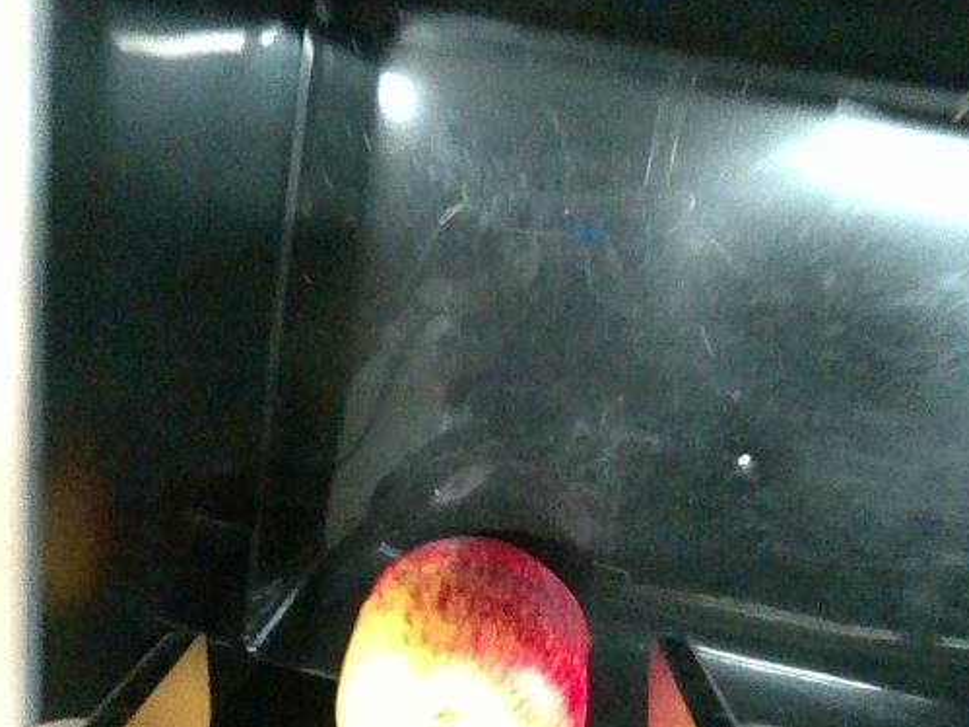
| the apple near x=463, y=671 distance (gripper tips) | 3 cm |
